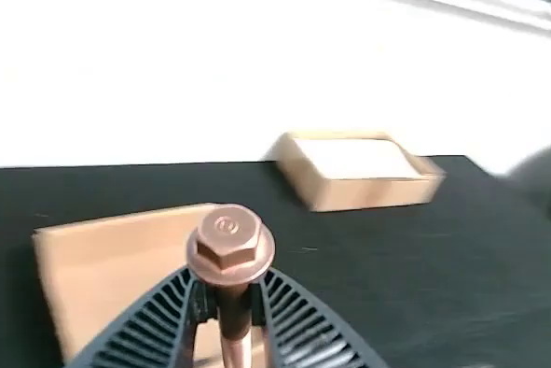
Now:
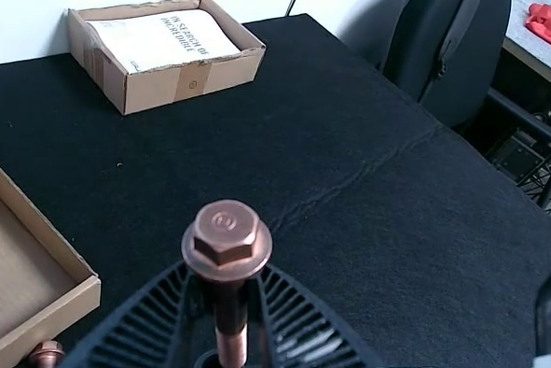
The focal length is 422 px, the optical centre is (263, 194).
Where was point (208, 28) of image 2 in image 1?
[392, 154]
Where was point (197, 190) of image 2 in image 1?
[373, 284]
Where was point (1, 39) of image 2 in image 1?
[237, 144]
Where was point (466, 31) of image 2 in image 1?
out of view
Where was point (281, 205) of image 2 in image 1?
[453, 316]
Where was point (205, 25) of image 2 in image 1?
[390, 152]
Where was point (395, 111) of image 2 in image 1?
out of view
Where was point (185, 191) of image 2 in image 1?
[363, 283]
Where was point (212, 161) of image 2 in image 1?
[386, 262]
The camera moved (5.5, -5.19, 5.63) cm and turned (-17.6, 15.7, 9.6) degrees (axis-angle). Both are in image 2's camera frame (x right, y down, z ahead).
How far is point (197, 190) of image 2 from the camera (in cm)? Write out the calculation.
Match in image 1: (373, 284)
Lens distortion: small
Corrected for the turn = (373, 284) rotated by (17.6, -15.7, -9.6) degrees = (256, 143)
Parallax in x = 256 - 197 = 59 px
Pixels from centre = 256 - 263 = -7 px
Depth = (focal length * move right - pixels from centre * move ahead) / parallax = (422 * 5.5 - (-7) * 5.63) / 59 = (2321 - (-39.41)) / 59 = 2360.41 / 59 = 40.0 cm
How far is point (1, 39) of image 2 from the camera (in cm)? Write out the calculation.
Match in image 1: (237, 144)
Lens distortion: small
Corrected for the turn = (237, 144) rotated by (17.6, -15.7, -9.6) degrees = (86, 12)
Parallax in x = 86 - 1 = 85 px
Pixels from centre = 86 - 263 = -177 px
Depth = (focal length * move right - pixels from centre * move ahead) / parallax = (422 * 5.5 - (-177) * 5.63) / 85 = (2321 - (-996.51)) / 85 = 3317.51 / 85 = 39.0 cm
